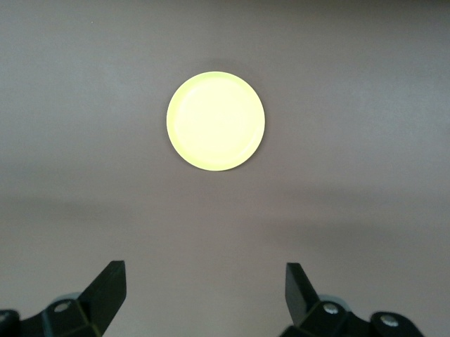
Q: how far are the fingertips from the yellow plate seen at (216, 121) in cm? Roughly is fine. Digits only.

40

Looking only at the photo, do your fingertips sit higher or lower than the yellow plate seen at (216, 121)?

lower

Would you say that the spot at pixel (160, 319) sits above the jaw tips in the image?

no

